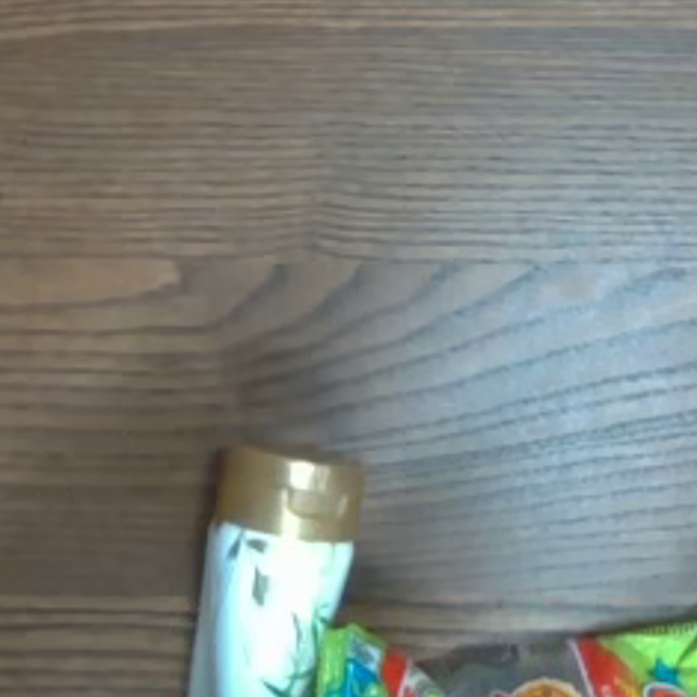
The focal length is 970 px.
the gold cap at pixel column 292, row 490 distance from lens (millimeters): 303
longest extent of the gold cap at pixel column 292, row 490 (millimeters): 45
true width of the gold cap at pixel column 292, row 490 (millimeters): 27
